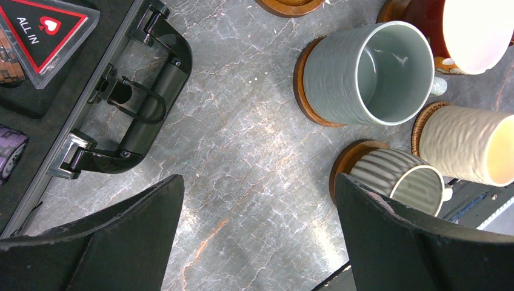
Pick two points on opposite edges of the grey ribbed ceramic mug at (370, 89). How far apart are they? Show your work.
Real size ≈ 8.6 cm
Opposite edges: (361, 27), (376, 124)
Apparent size = √((376 - 361)² + (124 - 27)²) = 98 px
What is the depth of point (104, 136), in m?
0.245
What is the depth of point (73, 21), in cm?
18.4
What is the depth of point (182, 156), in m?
0.275
